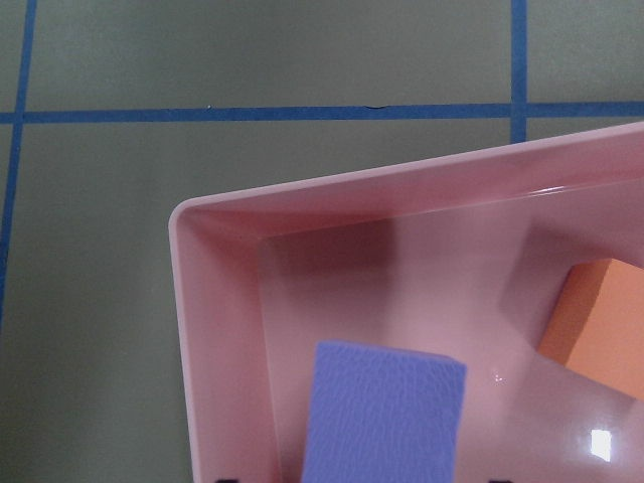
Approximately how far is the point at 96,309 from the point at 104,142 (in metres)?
0.135

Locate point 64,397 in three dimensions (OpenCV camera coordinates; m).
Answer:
(-0.203, 0.125, 0.366)

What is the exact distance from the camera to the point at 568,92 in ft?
1.006

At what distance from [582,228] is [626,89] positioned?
0.316 feet

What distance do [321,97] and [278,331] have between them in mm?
174

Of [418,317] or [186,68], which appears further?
[186,68]

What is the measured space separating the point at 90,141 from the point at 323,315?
240 mm

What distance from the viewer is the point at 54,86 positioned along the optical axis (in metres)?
0.392

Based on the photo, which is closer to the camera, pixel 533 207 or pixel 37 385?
pixel 533 207

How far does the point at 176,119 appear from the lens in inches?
14.40

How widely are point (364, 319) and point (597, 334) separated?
0.139 m

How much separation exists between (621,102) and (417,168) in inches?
6.99

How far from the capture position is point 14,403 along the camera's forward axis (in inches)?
14.77

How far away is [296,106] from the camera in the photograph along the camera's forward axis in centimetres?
34.6

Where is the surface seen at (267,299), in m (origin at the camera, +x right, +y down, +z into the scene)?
(-0.040, 0.043, 0.334)

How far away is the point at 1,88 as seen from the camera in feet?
1.323

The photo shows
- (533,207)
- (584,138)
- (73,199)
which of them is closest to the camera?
(584,138)

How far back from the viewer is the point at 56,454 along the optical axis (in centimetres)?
36.3

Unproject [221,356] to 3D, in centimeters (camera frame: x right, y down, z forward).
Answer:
(-5.8, 6.8, 26.8)

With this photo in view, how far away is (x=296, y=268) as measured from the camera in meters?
0.331

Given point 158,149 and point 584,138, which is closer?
point 584,138

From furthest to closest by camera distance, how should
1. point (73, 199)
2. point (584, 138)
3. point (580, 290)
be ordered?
point (73, 199)
point (580, 290)
point (584, 138)

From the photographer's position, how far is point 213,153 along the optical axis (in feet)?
1.169
